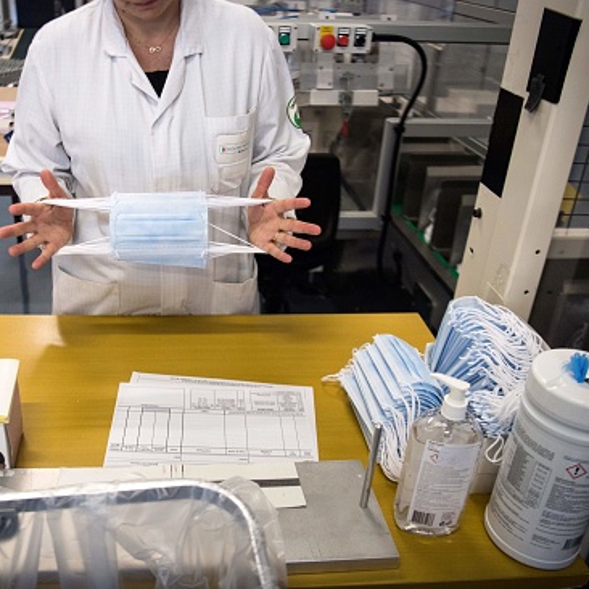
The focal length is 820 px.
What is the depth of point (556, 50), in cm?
107.3
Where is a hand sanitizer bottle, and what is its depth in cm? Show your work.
Location: (438, 465)
Edges: (422, 533), (459, 380)
Size in pixels = sqrt((459 - 422)^2 + (533 - 380)^2) = 157 px
Real size: about 18.4 cm
Distance from the camera = focal length * real size / size in pixels = 820 * 18.4 / 157 = 96.1 cm
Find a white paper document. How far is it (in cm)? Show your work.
Location: (210, 422)
Edges: (111, 422), (314, 422)
Size in pixels = 314 - 111 = 203 px
Real size: about 28.7 cm
Distance from the camera = focal length * real size / size in pixels = 820 * 28.7 / 203 = 115.9 cm
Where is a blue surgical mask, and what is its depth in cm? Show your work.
Location: (160, 227)
Edges: (42, 201), (263, 251)
Size in pixels = sqrt((263 - 42)^2 + (251 - 201)^2) = 227 px
Real size: about 32.3 cm
Distance from the camera = focal length * real size / size in pixels = 820 * 32.3 / 227 = 116.7 cm
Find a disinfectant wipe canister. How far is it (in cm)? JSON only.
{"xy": [559, 456], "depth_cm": 90.0}
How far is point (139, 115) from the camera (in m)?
1.377
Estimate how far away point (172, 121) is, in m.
1.379
